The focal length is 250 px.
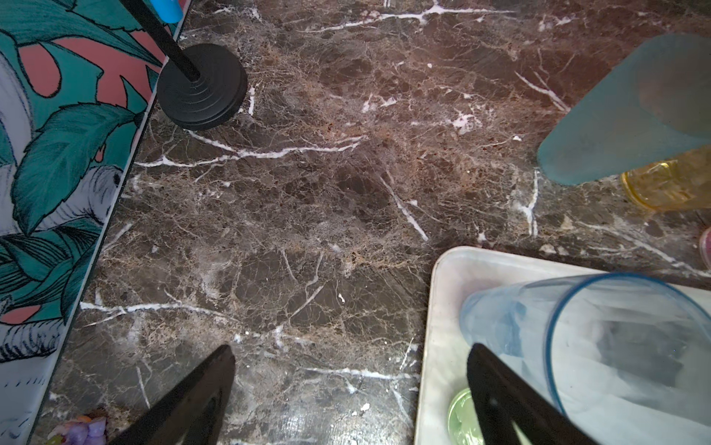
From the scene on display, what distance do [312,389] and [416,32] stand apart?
415 mm

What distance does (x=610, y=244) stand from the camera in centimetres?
25.8

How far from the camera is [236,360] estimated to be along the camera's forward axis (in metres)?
0.253

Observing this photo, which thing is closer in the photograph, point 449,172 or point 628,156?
point 628,156

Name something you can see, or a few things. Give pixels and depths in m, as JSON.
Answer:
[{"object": "black round stand", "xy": [201, 86], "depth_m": 0.307}]

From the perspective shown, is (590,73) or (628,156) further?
(590,73)

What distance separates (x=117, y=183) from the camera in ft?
1.173

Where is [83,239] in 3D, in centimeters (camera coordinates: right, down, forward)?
(-34.5, 2.9, 32.4)

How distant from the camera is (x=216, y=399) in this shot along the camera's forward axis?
84 mm

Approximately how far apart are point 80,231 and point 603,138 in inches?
22.36

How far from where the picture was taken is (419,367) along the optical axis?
0.242 m

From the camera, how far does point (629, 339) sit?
146mm

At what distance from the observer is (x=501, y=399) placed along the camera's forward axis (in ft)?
0.247

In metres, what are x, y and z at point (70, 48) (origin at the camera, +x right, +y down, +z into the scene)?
(-0.316, -0.178, 0.282)

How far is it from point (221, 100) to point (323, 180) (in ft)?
0.520

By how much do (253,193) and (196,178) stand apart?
0.245 ft

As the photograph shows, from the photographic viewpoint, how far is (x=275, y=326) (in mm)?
259

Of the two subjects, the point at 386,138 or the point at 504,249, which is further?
the point at 386,138
